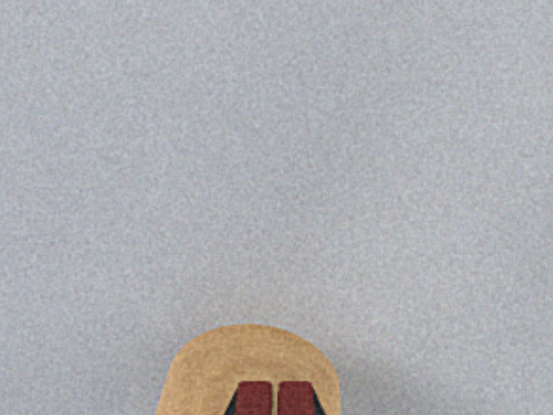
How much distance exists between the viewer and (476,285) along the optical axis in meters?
0.125

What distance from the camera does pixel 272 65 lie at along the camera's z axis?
0.106 m

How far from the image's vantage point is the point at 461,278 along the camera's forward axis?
125 mm

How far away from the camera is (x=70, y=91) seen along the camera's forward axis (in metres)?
0.111

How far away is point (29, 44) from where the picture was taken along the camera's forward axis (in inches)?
4.22

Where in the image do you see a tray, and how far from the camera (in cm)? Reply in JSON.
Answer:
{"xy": [319, 136], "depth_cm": 11.2}

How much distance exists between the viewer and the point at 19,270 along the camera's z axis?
0.432 feet

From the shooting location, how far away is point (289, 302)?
5.15 inches
